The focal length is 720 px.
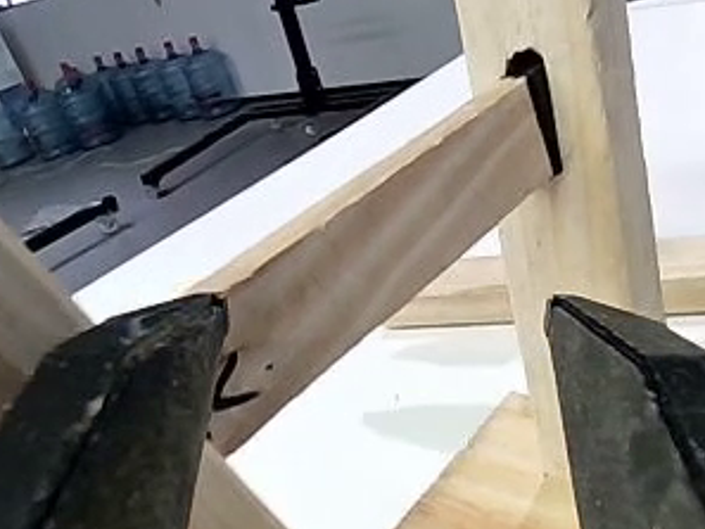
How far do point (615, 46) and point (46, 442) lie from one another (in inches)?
5.38

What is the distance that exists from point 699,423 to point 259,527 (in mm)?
62

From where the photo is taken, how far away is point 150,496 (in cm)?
7.2

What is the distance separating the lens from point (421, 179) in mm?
134

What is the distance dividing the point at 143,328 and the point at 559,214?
113 mm

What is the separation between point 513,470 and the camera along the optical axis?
24.2cm

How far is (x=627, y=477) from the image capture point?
0.070m

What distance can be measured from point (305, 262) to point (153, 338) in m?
0.045

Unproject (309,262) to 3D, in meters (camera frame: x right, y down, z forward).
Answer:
(-0.007, 0.000, 0.120)

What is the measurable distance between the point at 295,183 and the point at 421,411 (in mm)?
307

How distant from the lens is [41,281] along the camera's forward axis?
3.19 inches

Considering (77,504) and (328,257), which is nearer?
(77,504)

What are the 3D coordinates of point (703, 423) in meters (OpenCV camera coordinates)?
(0.032, 0.014, 0.063)

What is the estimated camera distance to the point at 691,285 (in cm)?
28.8

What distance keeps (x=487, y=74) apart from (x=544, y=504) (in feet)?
0.458

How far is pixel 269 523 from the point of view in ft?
0.340

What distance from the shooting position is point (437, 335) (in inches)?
13.24

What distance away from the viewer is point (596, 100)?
151 millimetres

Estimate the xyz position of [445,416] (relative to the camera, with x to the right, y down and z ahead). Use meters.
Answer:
(0.037, 0.061, 0.286)
